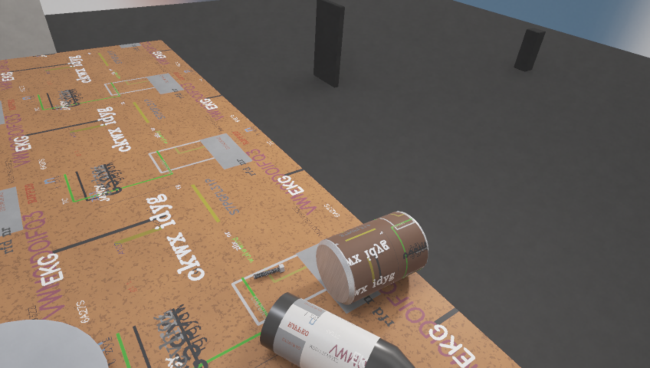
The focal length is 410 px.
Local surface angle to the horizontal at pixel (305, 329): 23°
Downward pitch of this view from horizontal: 36°
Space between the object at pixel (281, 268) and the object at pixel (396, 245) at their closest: 1.6 inches
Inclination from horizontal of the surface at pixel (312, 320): 1°
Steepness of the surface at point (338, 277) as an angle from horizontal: 90°
